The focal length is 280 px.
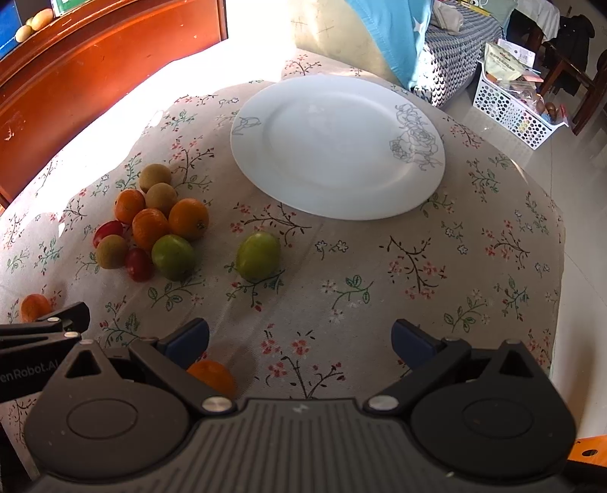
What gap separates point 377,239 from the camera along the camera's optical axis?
21.0 centimetres

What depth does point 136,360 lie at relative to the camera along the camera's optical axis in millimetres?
73

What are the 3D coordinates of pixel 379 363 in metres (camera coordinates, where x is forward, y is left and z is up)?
(0.167, -0.051, -0.070)

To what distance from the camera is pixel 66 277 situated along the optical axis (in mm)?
184

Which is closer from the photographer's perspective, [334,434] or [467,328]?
[334,434]

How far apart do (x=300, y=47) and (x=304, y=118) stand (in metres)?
0.186

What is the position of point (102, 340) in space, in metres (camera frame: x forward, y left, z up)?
(0.161, 0.143, -0.062)

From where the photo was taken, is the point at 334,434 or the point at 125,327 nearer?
the point at 334,434

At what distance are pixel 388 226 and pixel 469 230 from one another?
0.262 ft

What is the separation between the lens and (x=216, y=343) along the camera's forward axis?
169 mm

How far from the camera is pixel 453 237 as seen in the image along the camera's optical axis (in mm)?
213

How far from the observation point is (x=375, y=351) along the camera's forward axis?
17.1 centimetres

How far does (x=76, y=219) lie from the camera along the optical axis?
21.1cm

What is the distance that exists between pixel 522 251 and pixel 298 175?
22.4 centimetres

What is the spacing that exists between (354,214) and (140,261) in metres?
0.159

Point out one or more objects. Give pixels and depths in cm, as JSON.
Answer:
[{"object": "white perforated basket", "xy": [508, 109], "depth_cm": 77.6}, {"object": "lone green fruit", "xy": [259, 255], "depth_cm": 17.7}, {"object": "plate", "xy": [303, 181], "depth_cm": 22.2}]

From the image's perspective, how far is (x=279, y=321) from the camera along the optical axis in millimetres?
178
